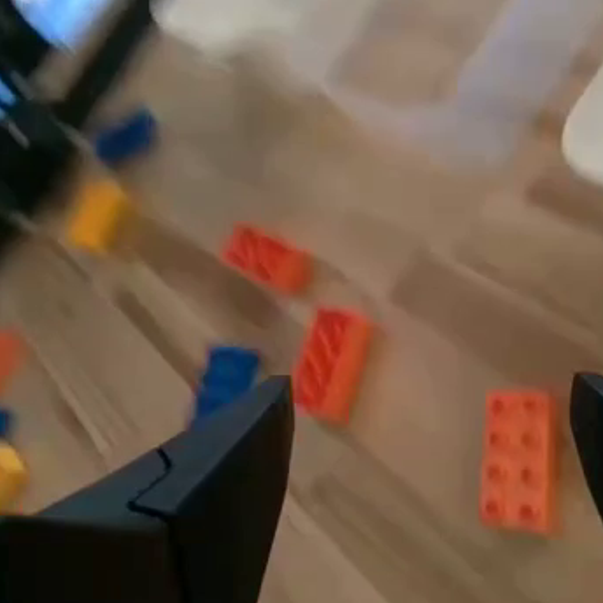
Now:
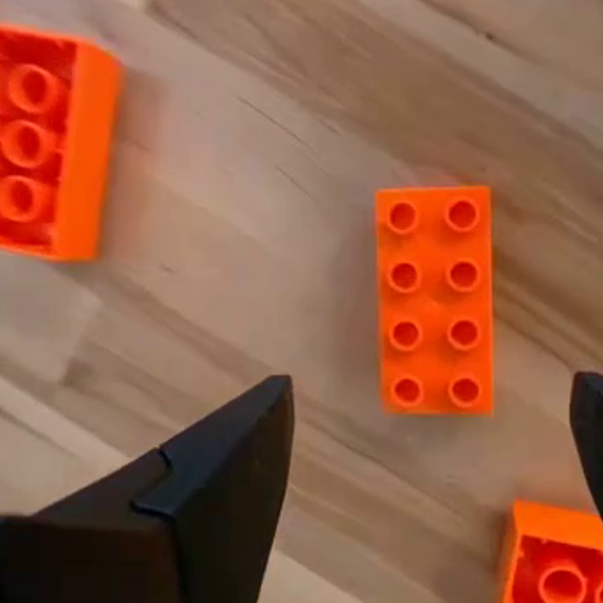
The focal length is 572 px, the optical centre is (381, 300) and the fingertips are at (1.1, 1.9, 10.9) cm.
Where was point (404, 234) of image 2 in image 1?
[496, 415]
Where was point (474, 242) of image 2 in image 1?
[536, 423]
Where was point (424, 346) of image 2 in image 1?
[503, 482]
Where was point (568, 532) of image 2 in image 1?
out of view
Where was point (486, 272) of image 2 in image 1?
[542, 441]
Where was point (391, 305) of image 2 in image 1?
[488, 457]
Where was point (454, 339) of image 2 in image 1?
[521, 479]
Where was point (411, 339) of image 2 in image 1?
[496, 477]
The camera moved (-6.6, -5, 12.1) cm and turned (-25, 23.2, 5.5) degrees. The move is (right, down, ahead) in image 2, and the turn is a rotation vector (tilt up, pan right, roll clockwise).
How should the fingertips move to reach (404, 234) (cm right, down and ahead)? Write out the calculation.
In image 1: (496, 415)
Lens distortion: small
Corrected for the turn = (496, 415) rotated by (25, -23.2, -5.5) degrees = (256, 158)
Disparity in x = 256 - 404 = -148 px
Pixels from centre = 256 - 381 = -125 px
Depth = (focal length * move right - pixels from centre * move ahead) / disparity = (572 * (-6.6) - (-125) * 12.1) / (-148) = (-3775.2 - (-1512.5)) / (-148) = -2262.7 / (-148) = 15.3 cm
Right of the camera = (x - centre x) * depth / focal length = (404 - 381) * 15.3 / 572 = 0.6 cm
Down from the camera = (y - centre y) * depth / focal length = (234 - 300) * 15.3 / 572 = -1.8 cm
From the fingertips = (right, down, depth) - fingertips = (0.6, -1.8, 15.3) - (1.1, 1.9, 10.9) = (-0.5, -3.7, 4.4) cm
Between the fingers? no
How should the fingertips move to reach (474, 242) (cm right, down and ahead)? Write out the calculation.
In image 1: (536, 423)
Lens distortion: small
Corrected for the turn = (536, 423) rotated by (25, -23.2, -5.5) degrees = (296, 162)
Disparity in x = 296 - 474 = -178 px
Pixels from centre = 296 - 381 = -85 px
Depth = (focal length * move right - pixels from centre * move ahead) / disparity = (572 * (-6.6) - (-85) * 12.1) / (-178) = (-3775.2 - (-1028.5)) / (-178) = -2746.7 / (-178) = 15.4 cm
Right of the camera = (x - centre x) * depth / focal length = (474 - 381) * 15.4 / 572 = 2.5 cm
Down from the camera = (y - centre y) * depth / focal length = (242 - 300) * 15.4 / 572 = -1.6 cm
From the fingertips = (right, down, depth) - fingertips = (2.5, -1.6, 15.4) - (1.1, 1.9, 10.9) = (1.4, -3.5, 4.5) cm
Between the fingers? no
